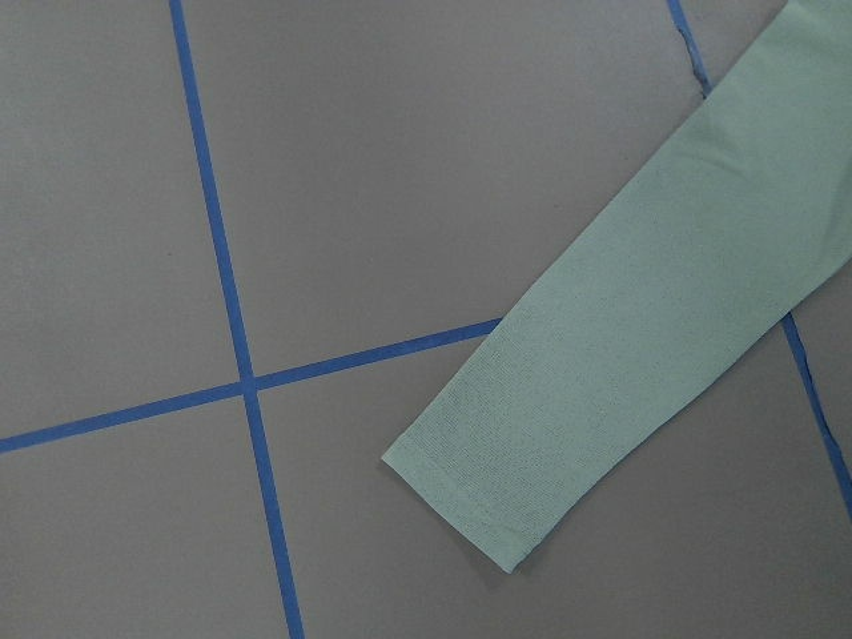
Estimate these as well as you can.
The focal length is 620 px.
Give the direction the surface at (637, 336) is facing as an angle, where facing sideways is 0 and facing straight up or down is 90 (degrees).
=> 90 degrees
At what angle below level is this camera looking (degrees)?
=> 79 degrees
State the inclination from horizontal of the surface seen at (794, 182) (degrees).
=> 0 degrees
